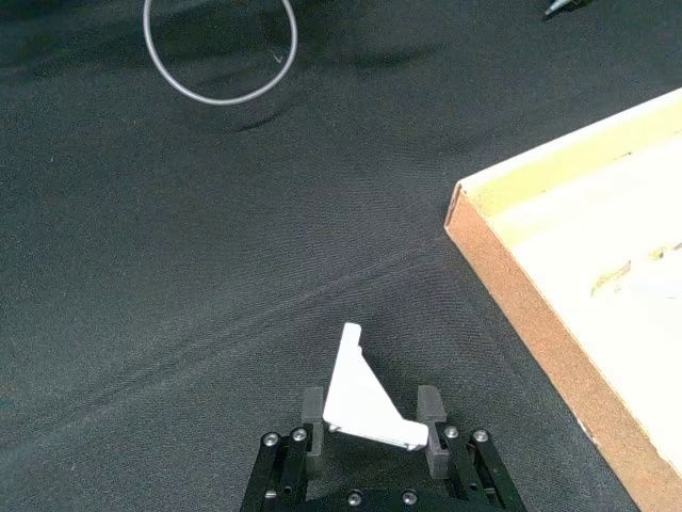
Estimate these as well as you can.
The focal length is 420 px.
**Question:** Estimate the distance between the camera and the angle iron at (368, 400).
**Answer:** 15.9 cm.

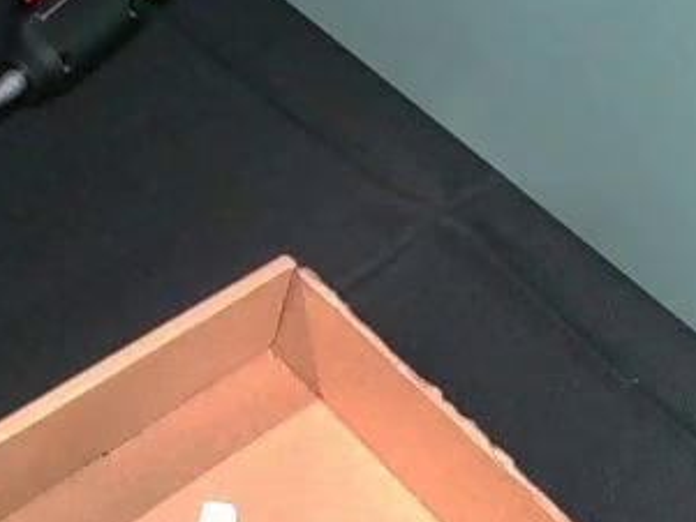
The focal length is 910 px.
**Question:** Estimate the distance between the camera and the spot at (401, 63).
**Answer:** 76.8 cm.

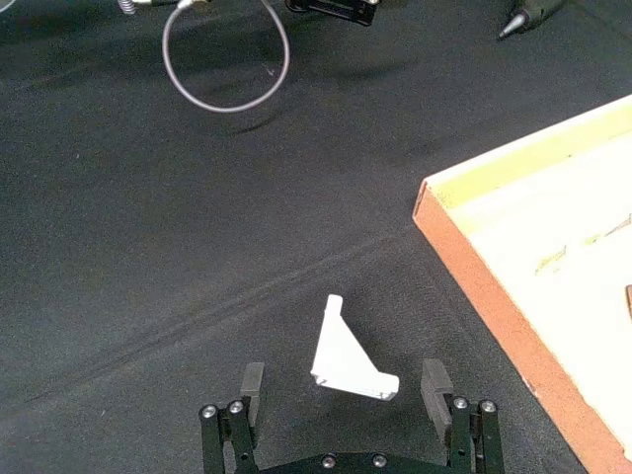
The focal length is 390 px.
**Question:** Estimate the distance between the camera and the box wall at (494, 297).
**Answer:** 20.3 cm.

